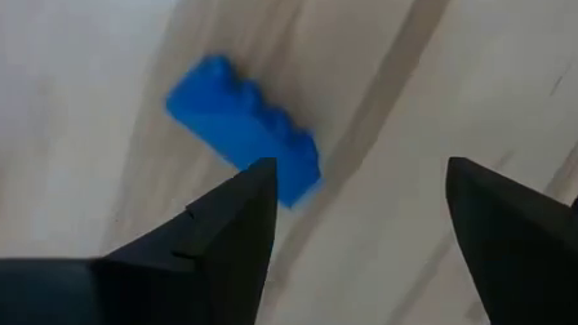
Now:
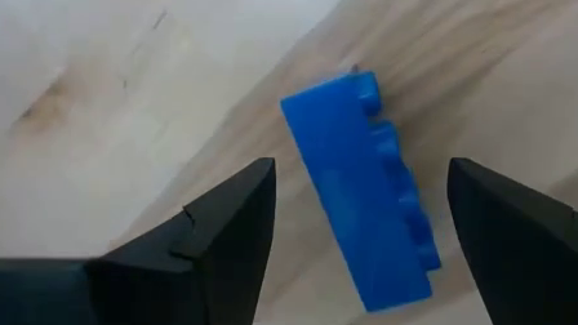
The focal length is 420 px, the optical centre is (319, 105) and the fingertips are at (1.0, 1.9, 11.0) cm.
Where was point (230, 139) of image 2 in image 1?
[144, 146]
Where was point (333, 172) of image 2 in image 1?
[228, 138]
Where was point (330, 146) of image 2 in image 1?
[218, 121]
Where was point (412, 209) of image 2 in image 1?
[286, 131]
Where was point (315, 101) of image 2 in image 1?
[190, 93]
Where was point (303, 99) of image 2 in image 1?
[181, 95]
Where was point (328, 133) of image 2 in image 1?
[211, 113]
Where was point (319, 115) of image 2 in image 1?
[198, 103]
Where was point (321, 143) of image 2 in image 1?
[211, 122]
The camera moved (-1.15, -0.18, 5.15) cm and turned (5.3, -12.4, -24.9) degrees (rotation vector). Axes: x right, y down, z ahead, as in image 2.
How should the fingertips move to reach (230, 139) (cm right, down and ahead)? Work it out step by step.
Match in image 1: (144, 146)
Lens distortion: small
Without the rotation = (144, 146) rotated by (-5.3, 12.4, 24.9) degrees = (231, 126)
Shift in y = 126 - 139 = -13 px
Pixels from centre = 126 - 105 = 21 px
Depth = (focal length * move down - pixels from centre * move ahead) / shift = (420 * (-0.18) - 21 * 5.15) / (-13) = (-75.6 - 108.15) / (-13) = -183.75 / (-13) = 14.1 cm
Right of the camera = (x - centre x) * depth / focal length = (230 - 319) * 14.1 / 420 = -3.0 cm
Down from the camera = (y - centre y) * depth / focal length = (139 - 105) * 14.1 / 420 = 1.1 cm
Offset = (right, down, depth) - fingertips = (-3.0, 1.1, 14.1) - (1.0, 1.9, 11.0) = (-4.0, -0.8, 3.1) cm
Would the fingertips close on that exact spot? no
